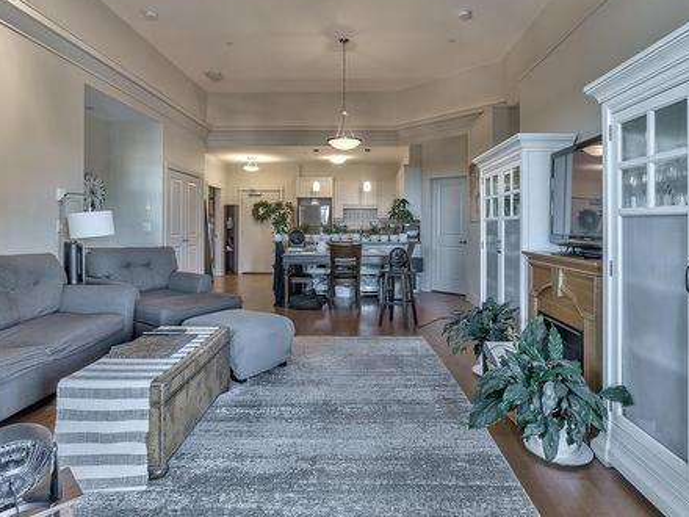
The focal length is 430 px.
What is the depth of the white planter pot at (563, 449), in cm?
213.7
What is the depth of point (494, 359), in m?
2.914
